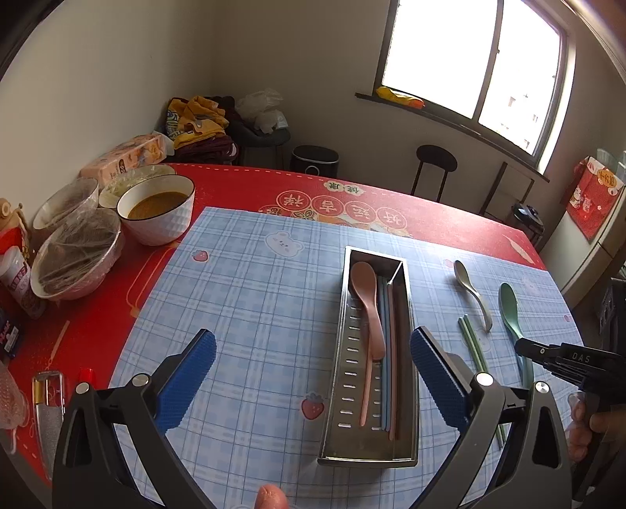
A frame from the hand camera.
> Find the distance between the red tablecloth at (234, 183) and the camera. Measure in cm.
Approximately 52.5 cm.
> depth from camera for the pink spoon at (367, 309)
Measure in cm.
Approximately 30.0 cm.
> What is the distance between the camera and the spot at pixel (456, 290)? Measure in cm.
Approximately 37.3 cm.
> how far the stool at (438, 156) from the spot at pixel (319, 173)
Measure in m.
Approximately 0.666 m.
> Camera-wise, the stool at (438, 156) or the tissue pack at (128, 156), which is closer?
The tissue pack.
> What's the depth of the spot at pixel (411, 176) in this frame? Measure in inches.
Approximately 49.2 in.
